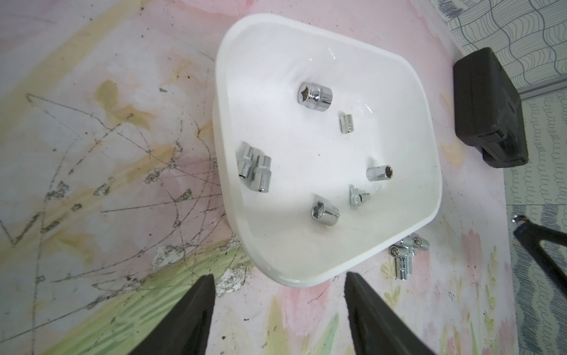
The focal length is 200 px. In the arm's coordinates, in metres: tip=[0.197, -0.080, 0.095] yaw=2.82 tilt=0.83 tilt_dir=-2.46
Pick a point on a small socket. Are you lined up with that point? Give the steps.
Small socket: at (381, 173)
Where the gripper would land if it went straight down: (268, 279)
Offset right in the picture: about 0.181 m
Offset up in the picture: about 0.080 m
Picture right, in the arm's axes = (cos(yaw), sin(yaw)) = (cos(2.82), sin(2.82)) = (-0.949, 0.316)
Picture up, in the arm's axes = (-sin(yaw), cos(yaw)) = (-0.316, -0.949)
Move = offset right * picture right + offset up * picture up = 0.181 * (-0.949, 0.316) + 0.080 * (-0.316, -0.949) = (-0.197, -0.019) m
Goal = tip + move = (0.197, -0.080) + (-0.197, -0.019) = (0.000, -0.099) m
Distance to move = sqrt((-0.197)^2 + (-0.019)^2) = 0.198 m
Lined up (within 0.02 m)? 0.198 >= 0.02, so no
